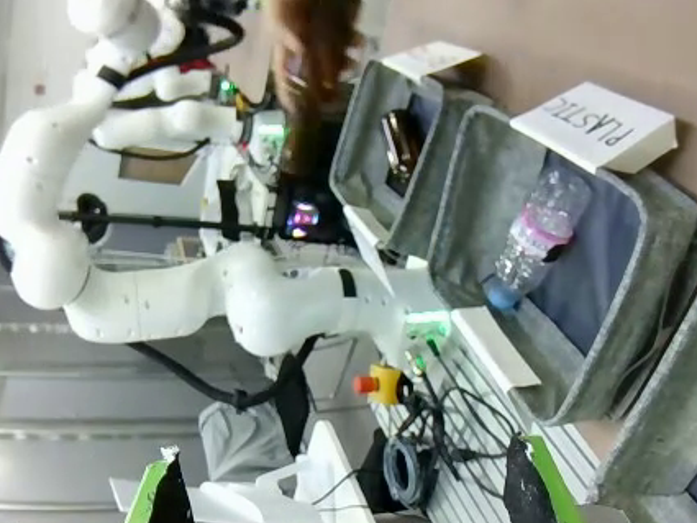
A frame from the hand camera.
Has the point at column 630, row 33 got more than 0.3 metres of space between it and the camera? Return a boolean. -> True
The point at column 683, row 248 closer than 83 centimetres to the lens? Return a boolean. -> True
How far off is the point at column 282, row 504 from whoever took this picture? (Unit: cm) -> 106.4 centimetres or so.
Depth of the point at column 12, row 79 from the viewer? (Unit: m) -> Approximately 4.594 metres.
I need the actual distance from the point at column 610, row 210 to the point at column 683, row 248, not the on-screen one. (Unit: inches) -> My estimate is 5.1 inches.
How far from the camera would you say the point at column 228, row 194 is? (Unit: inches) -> About 90.9 inches.
